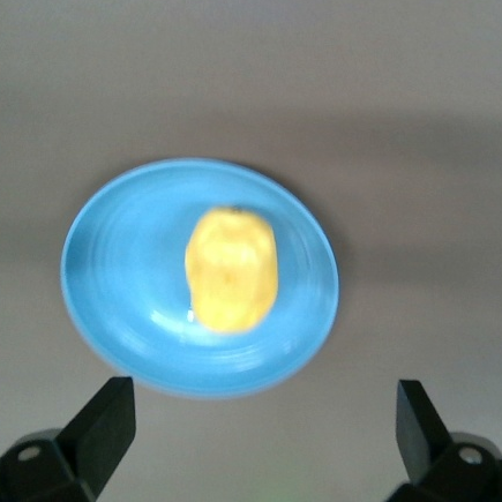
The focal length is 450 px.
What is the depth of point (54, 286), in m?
0.344
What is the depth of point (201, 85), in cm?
28.7
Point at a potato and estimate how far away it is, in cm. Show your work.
Pixel: (231, 269)
Edge pixels: (228, 206), (234, 332)
Apparent size = √((234 − 228)² + (332 − 206)²) = 126 px
Actual size ≈ 8.5 cm
Distance = focal length × actual size / apparent size = 450 × 8.5 / 126 = 30.4 cm
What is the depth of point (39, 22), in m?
0.270
